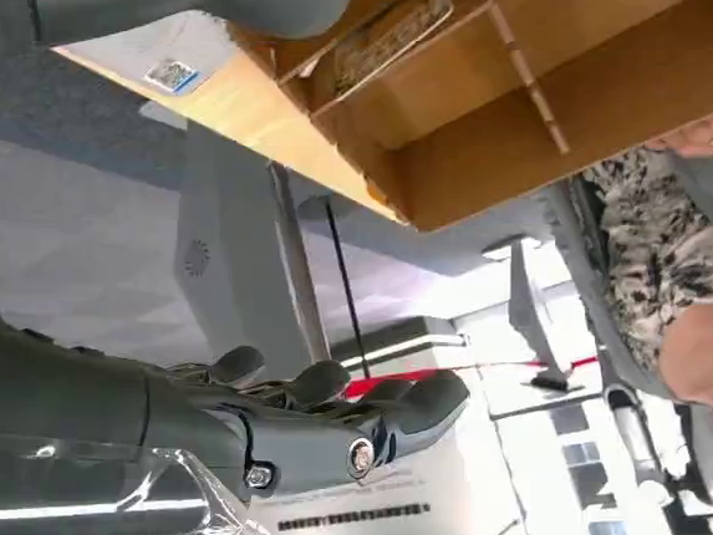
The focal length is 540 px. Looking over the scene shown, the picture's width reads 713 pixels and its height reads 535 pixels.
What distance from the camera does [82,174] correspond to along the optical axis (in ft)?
5.629

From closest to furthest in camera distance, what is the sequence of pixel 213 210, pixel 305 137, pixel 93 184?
pixel 305 137, pixel 213 210, pixel 93 184

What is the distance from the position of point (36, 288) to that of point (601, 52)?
274.8cm

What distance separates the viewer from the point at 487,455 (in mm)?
5567

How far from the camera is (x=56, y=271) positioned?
236.7 centimetres

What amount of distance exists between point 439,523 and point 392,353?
65.12 inches

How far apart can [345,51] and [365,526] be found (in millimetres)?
5940

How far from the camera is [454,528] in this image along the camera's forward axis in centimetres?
516.1

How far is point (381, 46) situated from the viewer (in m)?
0.212

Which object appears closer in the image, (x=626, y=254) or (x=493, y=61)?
(x=493, y=61)

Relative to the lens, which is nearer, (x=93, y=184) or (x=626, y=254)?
(x=626, y=254)

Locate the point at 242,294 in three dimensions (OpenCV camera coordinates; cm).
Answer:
(-26.5, 6.2, 122.2)

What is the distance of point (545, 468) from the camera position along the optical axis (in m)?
5.467

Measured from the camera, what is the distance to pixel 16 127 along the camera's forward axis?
1412mm

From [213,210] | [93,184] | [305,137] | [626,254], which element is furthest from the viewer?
[93,184]

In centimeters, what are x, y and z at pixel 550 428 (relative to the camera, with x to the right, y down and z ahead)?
(189.9, 159.2, 549.7)

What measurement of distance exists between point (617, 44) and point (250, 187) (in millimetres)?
1194

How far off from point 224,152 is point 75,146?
1.816ft

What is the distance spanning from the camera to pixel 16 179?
163.2 centimetres

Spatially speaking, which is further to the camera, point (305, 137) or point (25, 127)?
point (25, 127)

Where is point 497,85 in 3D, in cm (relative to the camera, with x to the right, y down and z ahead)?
(8.0, -10.5, 31.8)

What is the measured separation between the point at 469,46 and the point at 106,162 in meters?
1.660

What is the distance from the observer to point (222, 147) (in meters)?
1.365
